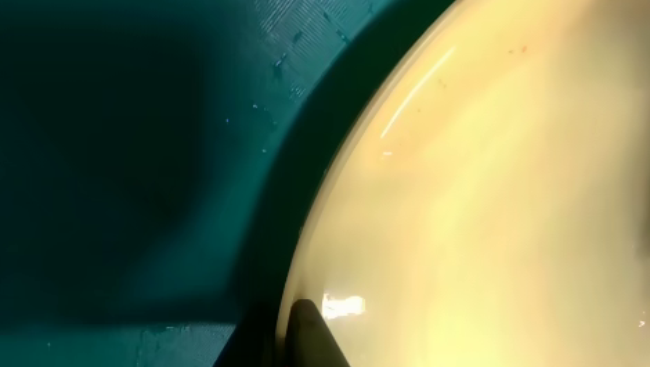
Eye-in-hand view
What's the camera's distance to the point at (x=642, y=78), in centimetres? 10.8 centimetres or so.
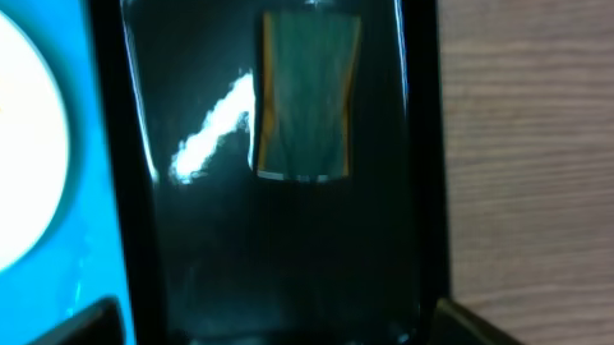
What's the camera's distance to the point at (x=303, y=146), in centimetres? 23.7 centimetres or so.
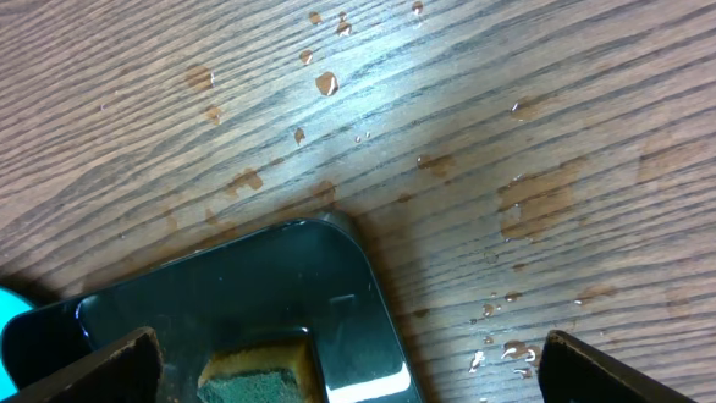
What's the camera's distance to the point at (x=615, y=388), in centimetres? 7.0 centimetres or so.
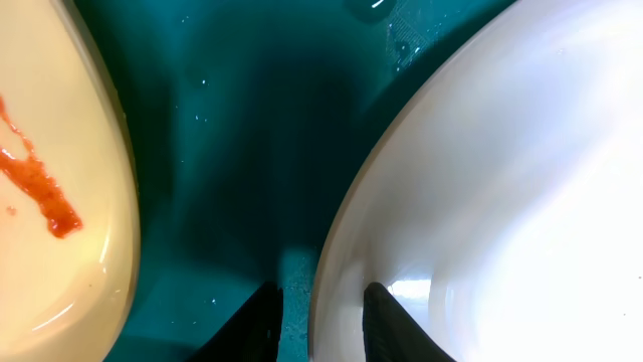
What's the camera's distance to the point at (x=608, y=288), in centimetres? 10.6 centimetres or so.
